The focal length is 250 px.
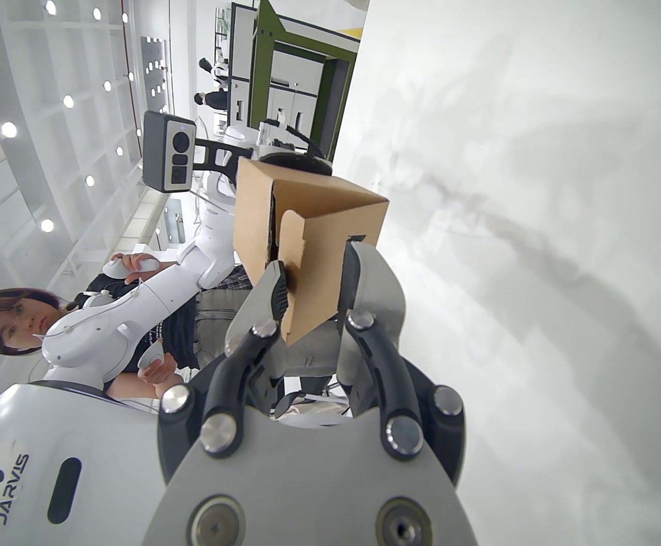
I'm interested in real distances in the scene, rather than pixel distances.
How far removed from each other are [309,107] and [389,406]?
1.824 m

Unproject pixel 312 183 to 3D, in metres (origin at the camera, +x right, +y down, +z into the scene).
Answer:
(-0.008, -0.046, 0.154)

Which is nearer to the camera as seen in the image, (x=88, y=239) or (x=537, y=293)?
(x=537, y=293)

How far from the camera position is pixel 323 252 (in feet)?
0.491

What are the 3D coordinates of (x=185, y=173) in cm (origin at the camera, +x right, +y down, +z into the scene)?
(-13.4, -8.1, 23.6)

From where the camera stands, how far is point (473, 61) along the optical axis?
9.37 inches

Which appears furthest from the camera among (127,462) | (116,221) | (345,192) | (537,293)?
(116,221)

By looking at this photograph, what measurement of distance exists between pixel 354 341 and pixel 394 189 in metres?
0.334

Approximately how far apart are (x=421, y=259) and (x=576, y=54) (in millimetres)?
233

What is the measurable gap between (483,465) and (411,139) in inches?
15.53

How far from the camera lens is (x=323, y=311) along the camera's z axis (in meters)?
0.175

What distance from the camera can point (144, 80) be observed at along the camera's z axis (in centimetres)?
499.6

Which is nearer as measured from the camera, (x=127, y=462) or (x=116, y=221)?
(x=127, y=462)

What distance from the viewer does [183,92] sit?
4951mm

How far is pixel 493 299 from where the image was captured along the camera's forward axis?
0.231 meters

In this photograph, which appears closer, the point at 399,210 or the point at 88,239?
the point at 399,210

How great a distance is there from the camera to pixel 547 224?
0.608 ft

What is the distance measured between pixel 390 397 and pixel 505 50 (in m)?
0.304

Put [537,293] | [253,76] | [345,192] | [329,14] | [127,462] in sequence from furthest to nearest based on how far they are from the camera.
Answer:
[329,14] > [253,76] > [127,462] > [537,293] > [345,192]

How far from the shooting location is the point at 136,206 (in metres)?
5.374

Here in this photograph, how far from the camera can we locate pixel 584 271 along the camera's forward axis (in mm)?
162

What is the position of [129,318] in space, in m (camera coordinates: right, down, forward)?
(-0.384, 0.120, 0.470)

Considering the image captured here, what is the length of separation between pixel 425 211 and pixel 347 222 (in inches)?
7.92
